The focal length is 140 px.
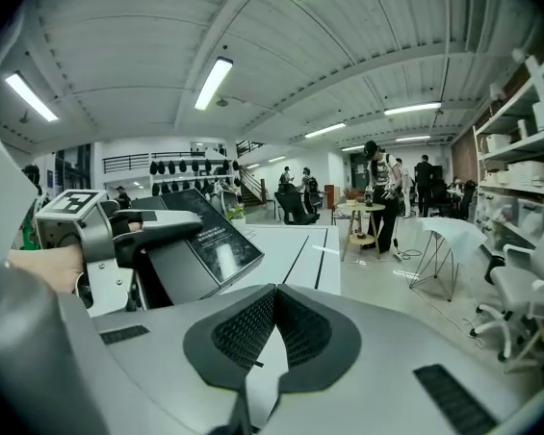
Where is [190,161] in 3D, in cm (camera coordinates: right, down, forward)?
(-173.9, -117.6, 274.3)

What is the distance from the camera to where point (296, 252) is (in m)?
0.468

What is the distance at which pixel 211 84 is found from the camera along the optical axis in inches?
57.46

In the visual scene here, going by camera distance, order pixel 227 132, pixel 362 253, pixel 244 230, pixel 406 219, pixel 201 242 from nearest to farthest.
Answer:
1. pixel 201 242
2. pixel 244 230
3. pixel 362 253
4. pixel 406 219
5. pixel 227 132

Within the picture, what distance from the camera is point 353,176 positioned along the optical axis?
16.342ft

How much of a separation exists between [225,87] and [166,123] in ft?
6.308

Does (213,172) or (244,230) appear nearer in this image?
(244,230)

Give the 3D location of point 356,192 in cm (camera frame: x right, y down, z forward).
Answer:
(100.4, -28.8, 155.3)

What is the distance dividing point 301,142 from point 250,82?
318.5 centimetres

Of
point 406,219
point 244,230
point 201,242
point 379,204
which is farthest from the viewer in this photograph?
point 406,219

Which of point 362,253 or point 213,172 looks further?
point 213,172

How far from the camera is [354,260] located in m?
1.782

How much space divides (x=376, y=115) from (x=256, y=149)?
14.162ft

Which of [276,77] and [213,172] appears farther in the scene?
[213,172]

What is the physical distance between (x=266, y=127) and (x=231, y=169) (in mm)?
1728

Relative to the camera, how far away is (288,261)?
41.8 cm

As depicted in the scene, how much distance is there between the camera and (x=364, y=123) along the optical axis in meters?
3.493

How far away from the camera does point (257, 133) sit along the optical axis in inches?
163.71

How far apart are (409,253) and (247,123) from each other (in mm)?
4563

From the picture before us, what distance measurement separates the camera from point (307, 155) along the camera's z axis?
482.3 centimetres

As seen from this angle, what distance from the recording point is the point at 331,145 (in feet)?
15.196

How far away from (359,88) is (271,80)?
1728mm

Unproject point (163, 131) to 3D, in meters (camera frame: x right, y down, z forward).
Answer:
(-2.640, -2.040, 2.729)
